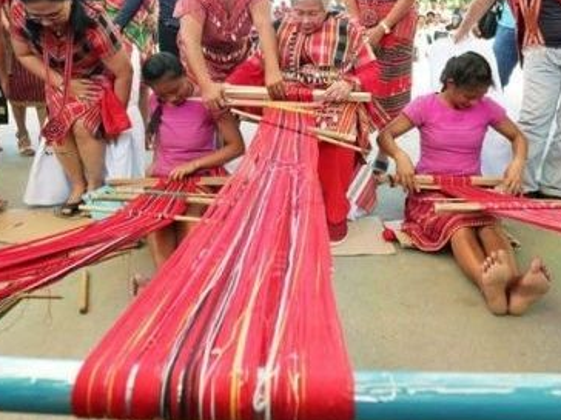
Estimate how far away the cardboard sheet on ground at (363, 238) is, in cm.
219.7
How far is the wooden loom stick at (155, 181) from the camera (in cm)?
185.4
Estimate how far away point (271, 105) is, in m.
1.929
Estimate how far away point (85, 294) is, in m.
1.757
